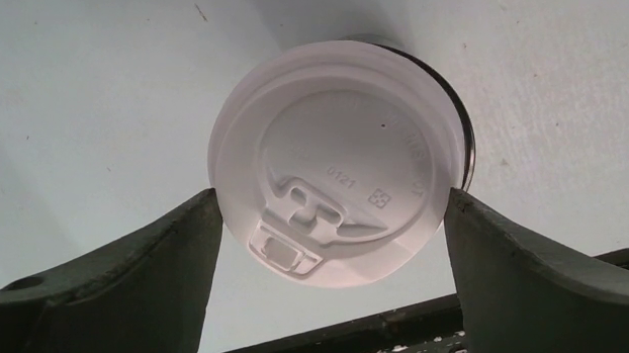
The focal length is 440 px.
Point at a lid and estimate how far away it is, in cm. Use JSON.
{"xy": [340, 151], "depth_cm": 14.1}
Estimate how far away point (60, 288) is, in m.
0.069
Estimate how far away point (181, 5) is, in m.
0.240
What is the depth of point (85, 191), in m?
0.299
